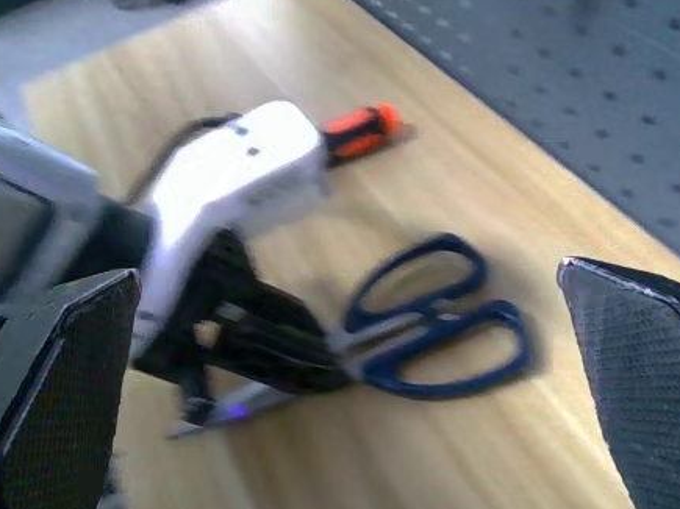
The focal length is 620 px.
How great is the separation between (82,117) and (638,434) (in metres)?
0.511

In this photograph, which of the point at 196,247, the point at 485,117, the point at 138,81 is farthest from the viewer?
the point at 138,81

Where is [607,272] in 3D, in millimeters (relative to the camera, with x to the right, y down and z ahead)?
(39, 3, 94)

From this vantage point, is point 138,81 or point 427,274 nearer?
point 427,274

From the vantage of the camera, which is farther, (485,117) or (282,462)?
(485,117)

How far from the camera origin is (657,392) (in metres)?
0.080

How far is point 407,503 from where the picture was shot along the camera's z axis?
0.265 metres

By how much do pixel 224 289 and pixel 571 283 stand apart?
17.6 centimetres

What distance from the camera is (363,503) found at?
0.268m

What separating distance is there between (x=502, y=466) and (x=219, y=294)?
0.462 feet

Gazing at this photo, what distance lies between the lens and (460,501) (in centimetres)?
26.2

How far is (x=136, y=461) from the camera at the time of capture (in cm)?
29.8

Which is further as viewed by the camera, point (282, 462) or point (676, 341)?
point (282, 462)

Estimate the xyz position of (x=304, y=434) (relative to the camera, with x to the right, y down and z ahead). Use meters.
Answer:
(-0.017, 0.085, 0.292)

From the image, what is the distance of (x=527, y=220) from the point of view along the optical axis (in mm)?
348

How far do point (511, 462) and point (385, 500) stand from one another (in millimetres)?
56

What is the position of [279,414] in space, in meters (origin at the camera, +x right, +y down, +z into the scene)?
(-0.030, 0.078, 0.301)

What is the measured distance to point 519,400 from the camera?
286 millimetres

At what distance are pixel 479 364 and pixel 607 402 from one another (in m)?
0.212

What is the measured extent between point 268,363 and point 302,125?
0.114 metres

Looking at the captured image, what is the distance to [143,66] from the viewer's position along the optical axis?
535 mm

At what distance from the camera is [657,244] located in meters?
0.323

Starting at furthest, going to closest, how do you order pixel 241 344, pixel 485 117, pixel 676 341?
pixel 485 117
pixel 241 344
pixel 676 341
